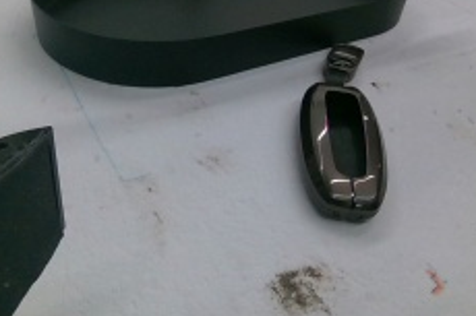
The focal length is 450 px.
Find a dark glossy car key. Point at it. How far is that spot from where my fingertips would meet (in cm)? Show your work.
Where the fingertips would meet: at (268, 151), depth ≈ 11.4 cm
Dark glossy car key: at (340, 137), depth ≈ 22.1 cm
Ahead = object depth - fingertip depth = 22.1 - 11.4 = 10.7 cm
Right of the fingertips ≈ 4.5 cm
Down from the fingertips ≈ 0.0 cm
Total distance = √(ahead² + right² + down²) = √(10.7² + 4.5² + 0.0²) = 11.6 cm
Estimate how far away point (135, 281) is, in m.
0.167
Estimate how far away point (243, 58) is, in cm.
27.4
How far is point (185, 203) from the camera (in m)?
0.197
